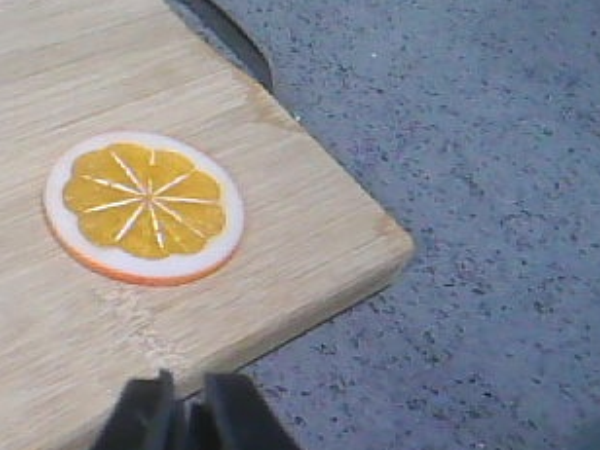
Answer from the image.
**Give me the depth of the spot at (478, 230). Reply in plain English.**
The range from the camera to the spot at (478, 230) is 0.329 meters.

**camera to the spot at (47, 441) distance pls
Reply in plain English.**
The depth at the spot at (47, 441) is 0.222 meters.

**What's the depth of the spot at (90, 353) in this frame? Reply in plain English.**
The depth of the spot at (90, 353) is 0.240 meters.

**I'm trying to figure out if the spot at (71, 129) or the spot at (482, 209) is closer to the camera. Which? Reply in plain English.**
The nearer to the camera, of the spot at (71, 129) and the spot at (482, 209), is the spot at (71, 129).

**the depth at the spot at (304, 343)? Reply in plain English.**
The distance from the camera to the spot at (304, 343) comes out to 0.279 meters.

